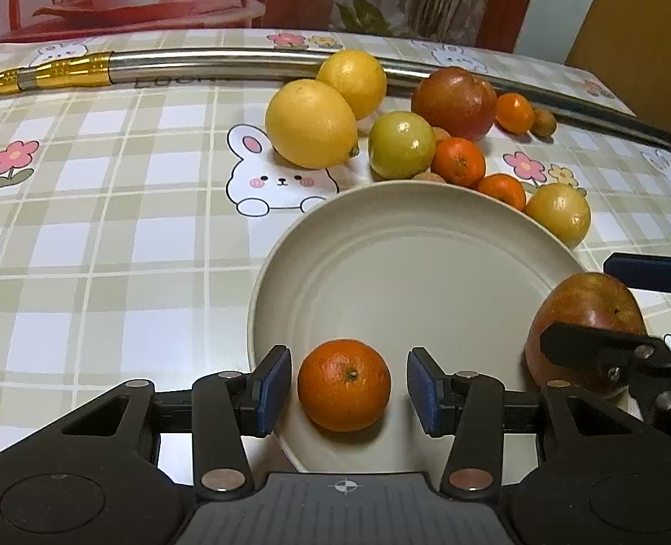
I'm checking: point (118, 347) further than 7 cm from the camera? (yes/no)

Yes

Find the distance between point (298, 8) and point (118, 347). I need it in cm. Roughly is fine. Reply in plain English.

The 3D distance between point (298, 8) and point (118, 347) comes to 62 cm.

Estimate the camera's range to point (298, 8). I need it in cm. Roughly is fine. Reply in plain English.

The camera is separated from point (298, 8) by 59 cm.

